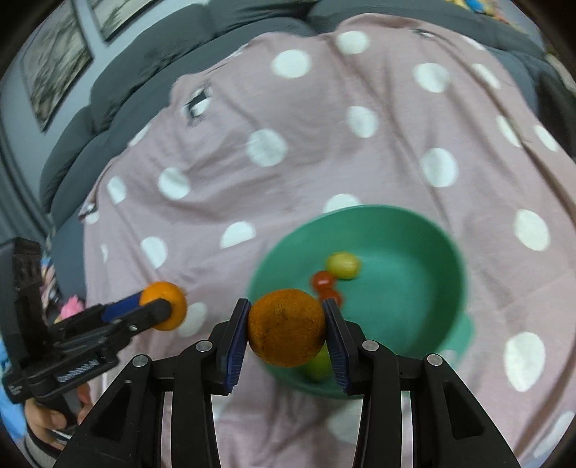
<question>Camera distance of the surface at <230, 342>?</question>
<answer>around 3.1 in</answer>
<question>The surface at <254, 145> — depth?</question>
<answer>around 14.5 in</answer>
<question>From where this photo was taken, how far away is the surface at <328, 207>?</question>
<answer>around 15.9 in</answer>
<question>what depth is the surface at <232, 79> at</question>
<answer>around 12.8 in</answer>
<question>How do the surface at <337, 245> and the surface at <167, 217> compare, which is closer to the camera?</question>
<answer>the surface at <337, 245></answer>
